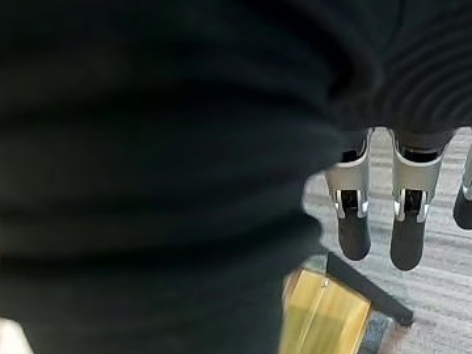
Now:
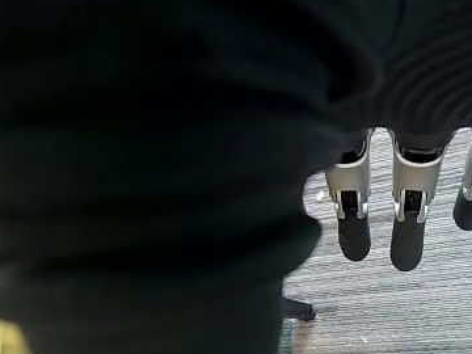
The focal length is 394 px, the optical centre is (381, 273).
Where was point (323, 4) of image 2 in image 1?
on the gripper
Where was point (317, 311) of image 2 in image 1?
[416, 320]
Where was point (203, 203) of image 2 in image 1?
on the gripper
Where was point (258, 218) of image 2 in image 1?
on the gripper
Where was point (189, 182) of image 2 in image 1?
on the gripper
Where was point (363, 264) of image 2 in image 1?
out of view
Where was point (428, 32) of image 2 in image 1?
on the gripper
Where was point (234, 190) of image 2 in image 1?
on the gripper
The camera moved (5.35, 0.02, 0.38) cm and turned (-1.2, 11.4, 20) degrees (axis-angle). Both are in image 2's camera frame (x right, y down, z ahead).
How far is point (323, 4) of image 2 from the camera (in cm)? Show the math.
Match in image 1: it moves with the camera, so can't triangulate
Estimated depth: about 4.2 cm
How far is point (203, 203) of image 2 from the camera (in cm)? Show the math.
Match in image 1: it moves with the camera, so can't triangulate
Estimated depth: about 4.6 cm
